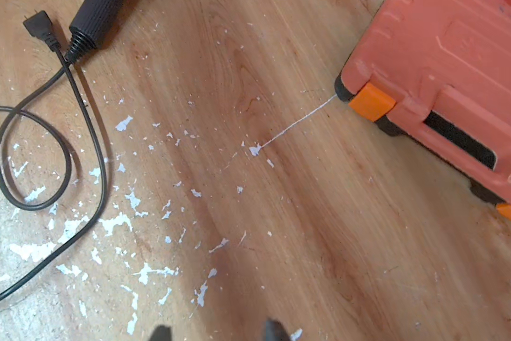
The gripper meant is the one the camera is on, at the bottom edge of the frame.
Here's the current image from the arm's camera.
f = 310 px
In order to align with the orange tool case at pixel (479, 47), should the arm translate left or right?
right
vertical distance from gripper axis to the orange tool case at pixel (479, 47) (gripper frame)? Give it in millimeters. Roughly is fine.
up 40 mm
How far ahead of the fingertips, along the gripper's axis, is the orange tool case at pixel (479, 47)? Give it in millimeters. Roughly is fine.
290 mm
